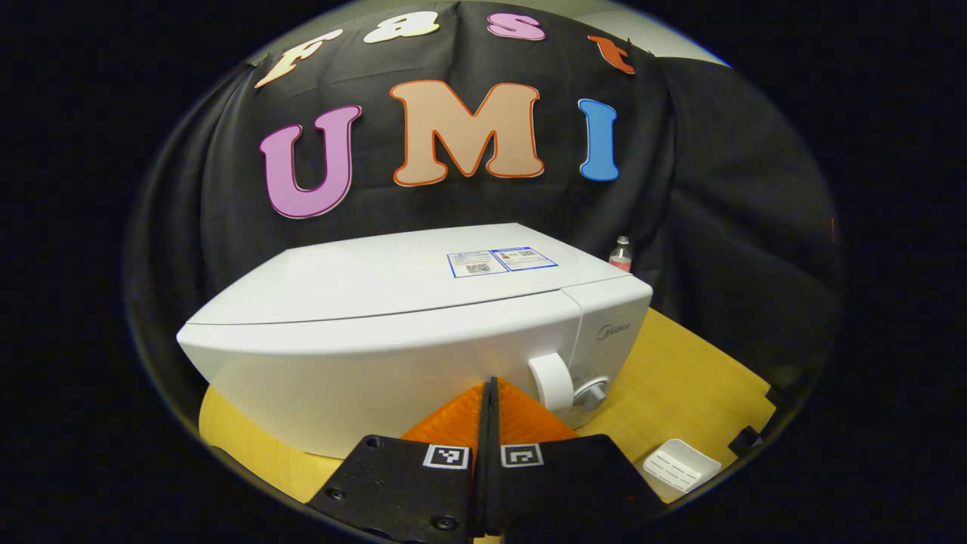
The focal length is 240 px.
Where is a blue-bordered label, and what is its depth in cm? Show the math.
Pixel: (505, 257)
Opposite edges: (450, 266), (544, 256)
Size in pixels = sqrt((544 - 450)^2 + (266 - 256)^2) = 95 px
Actual size: about 8.0 cm
Distance from the camera = focal length * actual size / size in pixels = 240 * 8.0 / 95 = 20.2 cm
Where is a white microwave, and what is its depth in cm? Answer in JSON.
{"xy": [393, 333], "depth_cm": 10.7}
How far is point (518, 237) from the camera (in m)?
0.263
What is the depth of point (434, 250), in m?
0.223
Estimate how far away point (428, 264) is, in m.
0.188
